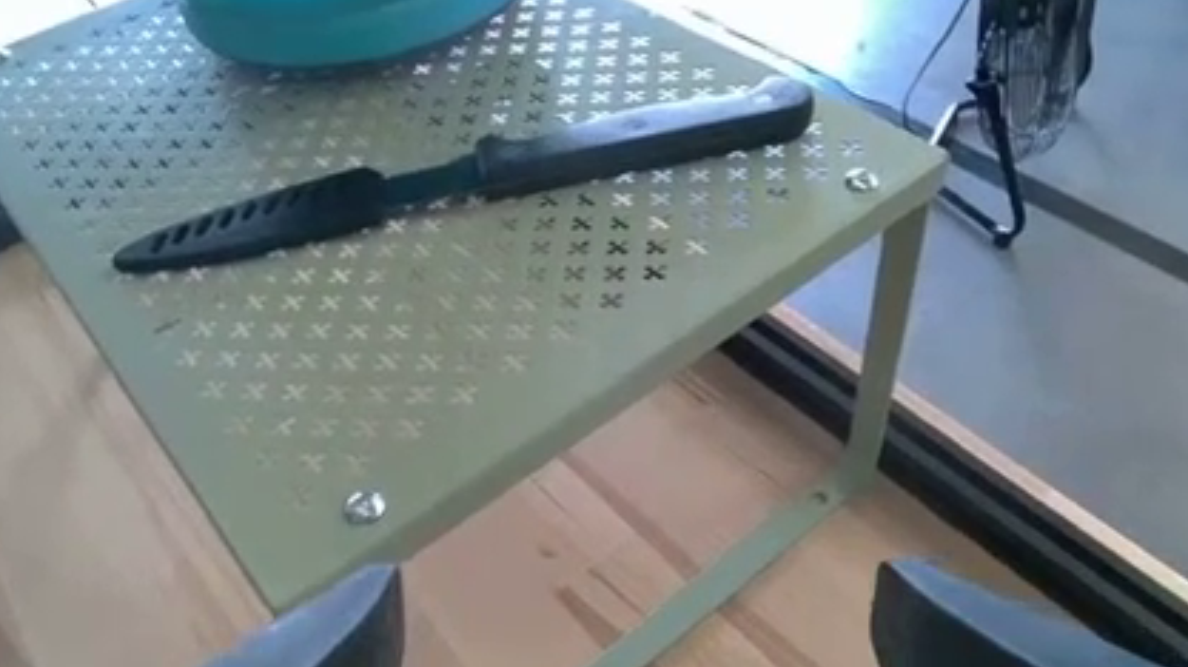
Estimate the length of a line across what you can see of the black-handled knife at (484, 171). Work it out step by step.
True size ≈ 21.4 cm
Opposite edges: (118, 251), (811, 101)
Apparent size = sqrt((811 - 118)^2 + (251 - 101)^2) = 709 px
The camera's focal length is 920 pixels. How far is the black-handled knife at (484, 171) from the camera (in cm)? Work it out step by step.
Depth = focal length * true size / apparent size = 920 * 21.4 / 709 = 27.8 cm
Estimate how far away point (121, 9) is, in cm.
38.6
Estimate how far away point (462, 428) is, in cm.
22.5
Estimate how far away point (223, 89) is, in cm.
33.6
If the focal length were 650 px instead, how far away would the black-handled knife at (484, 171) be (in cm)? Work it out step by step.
Depth = focal length * true size / apparent size = 650 * 21.4 / 709 = 19.6 cm
